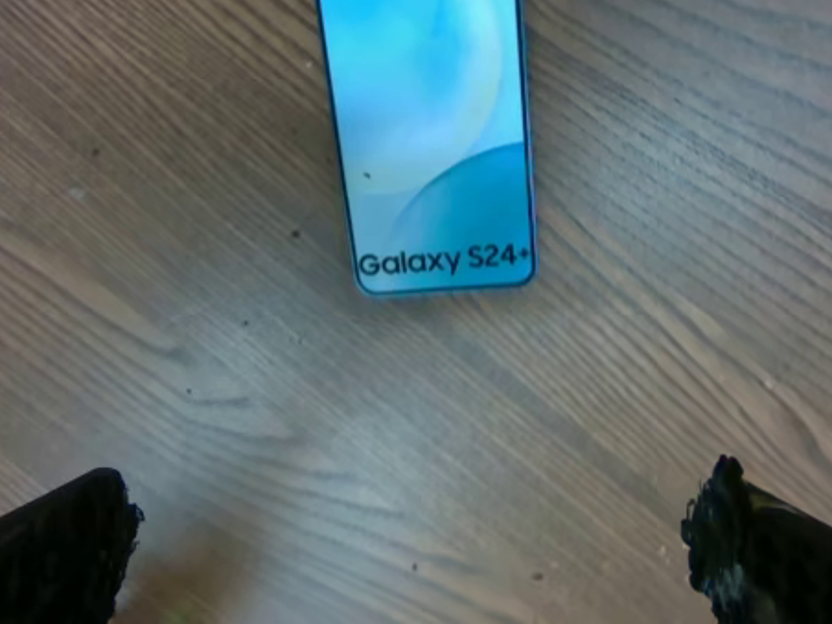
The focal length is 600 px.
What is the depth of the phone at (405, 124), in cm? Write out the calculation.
Physical size ≈ 7.4 cm
Opposite edges: (335, 129), (528, 117)
Size in pixels = √((528 − 335)² + (129 − 117)²) = 193 px
Distance = focal length × physical size / size in pixels = 600 × 7.4 / 193 = 23.0 cm
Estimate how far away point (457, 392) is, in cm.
27.4
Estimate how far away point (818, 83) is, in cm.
21.8
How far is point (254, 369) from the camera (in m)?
0.282
